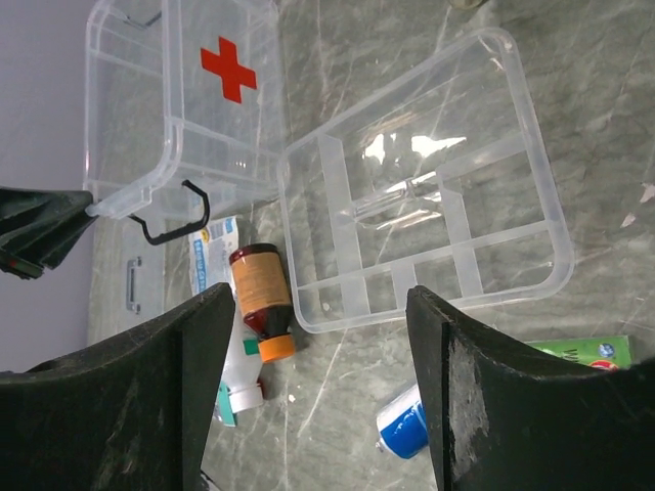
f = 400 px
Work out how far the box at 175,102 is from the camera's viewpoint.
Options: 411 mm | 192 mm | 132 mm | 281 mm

281 mm

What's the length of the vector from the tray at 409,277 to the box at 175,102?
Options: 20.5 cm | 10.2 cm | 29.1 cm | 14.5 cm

20.5 cm

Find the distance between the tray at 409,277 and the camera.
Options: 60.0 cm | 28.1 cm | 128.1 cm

28.1 cm

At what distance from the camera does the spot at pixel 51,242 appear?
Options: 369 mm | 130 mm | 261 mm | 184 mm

369 mm

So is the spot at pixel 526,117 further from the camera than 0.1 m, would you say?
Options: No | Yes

Yes

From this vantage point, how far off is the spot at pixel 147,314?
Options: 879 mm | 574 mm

574 mm

